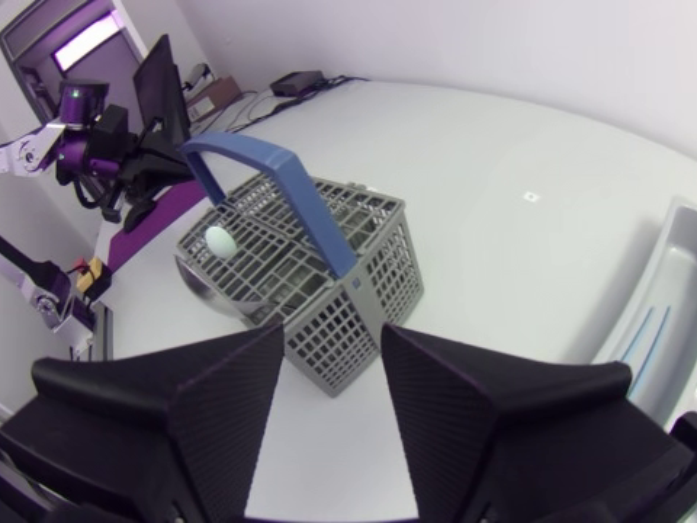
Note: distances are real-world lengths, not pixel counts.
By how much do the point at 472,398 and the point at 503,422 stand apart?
1.2cm

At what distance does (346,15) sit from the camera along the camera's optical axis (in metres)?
0.74

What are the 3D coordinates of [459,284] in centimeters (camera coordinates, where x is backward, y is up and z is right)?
(-32.5, -2.4, 11.4)

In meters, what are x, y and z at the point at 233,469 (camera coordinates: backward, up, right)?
(-0.076, -0.059, -0.032)

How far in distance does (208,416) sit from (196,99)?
238.8 centimetres

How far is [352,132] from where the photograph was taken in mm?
657

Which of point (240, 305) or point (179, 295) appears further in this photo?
point (179, 295)

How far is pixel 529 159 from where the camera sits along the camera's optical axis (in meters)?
0.41

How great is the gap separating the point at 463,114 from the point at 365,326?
493 millimetres

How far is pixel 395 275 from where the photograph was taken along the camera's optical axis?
27.4 cm

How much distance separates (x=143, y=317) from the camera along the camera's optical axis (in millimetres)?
483

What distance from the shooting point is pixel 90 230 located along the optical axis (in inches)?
89.61

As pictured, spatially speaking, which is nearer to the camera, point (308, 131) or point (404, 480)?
point (404, 480)

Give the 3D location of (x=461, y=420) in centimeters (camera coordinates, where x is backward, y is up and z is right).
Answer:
(-6.7, -3.7, 2.6)

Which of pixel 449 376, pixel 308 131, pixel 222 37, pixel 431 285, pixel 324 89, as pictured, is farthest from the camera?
pixel 222 37

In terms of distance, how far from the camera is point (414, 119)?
60.7cm

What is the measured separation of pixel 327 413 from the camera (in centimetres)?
28.0

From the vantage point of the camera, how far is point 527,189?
37.7cm

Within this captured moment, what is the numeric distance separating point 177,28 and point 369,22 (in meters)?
2.23

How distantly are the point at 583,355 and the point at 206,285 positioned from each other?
0.33 meters

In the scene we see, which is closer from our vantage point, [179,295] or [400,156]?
[179,295]

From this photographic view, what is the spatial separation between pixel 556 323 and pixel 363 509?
0.23 m

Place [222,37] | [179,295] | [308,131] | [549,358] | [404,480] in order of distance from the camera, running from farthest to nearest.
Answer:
[222,37], [308,131], [179,295], [549,358], [404,480]
